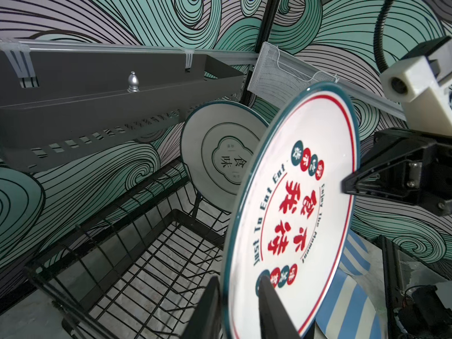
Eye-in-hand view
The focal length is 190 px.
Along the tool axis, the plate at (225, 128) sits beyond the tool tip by 0.25 m.
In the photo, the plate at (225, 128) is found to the left of the gripper.
